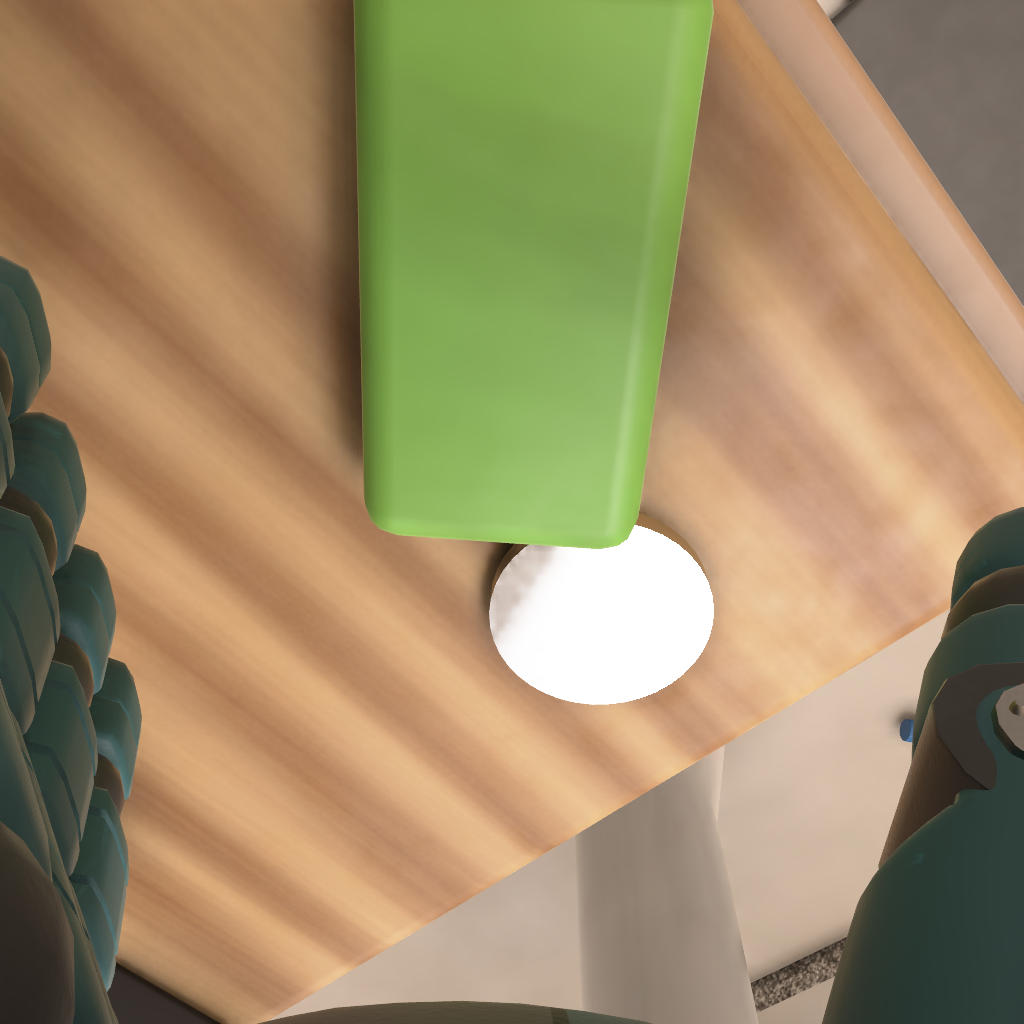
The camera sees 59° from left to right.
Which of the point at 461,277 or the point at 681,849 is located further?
the point at 681,849

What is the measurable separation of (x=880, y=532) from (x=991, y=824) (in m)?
0.180

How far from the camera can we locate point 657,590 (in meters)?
0.270

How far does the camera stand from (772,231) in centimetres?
22.6

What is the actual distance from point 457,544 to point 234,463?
0.228 feet

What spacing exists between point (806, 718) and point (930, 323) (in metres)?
1.311

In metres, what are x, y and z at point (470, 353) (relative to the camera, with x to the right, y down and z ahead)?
(-0.010, -0.038, 0.215)

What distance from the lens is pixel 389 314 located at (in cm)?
21.1

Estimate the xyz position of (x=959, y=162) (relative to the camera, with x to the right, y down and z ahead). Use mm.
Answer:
(503, -393, 1016)

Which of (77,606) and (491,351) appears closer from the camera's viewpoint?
(77,606)

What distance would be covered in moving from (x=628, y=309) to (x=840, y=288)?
0.207 feet

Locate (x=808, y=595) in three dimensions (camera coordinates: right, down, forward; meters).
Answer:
(0.091, 0.026, 0.278)

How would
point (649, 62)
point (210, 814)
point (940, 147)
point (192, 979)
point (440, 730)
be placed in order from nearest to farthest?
point (649, 62), point (440, 730), point (210, 814), point (192, 979), point (940, 147)

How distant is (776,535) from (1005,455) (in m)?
0.066

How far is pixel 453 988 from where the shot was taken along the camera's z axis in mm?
1811

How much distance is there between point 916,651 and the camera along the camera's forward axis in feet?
4.488

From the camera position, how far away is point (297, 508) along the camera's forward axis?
0.884 ft

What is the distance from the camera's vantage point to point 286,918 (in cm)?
36.2

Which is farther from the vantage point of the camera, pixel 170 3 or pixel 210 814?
pixel 210 814

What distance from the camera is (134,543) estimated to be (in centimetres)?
27.7

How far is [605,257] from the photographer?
203 millimetres

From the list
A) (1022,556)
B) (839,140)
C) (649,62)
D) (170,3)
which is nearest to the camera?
(1022,556)

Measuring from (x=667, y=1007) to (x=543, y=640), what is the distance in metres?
0.725
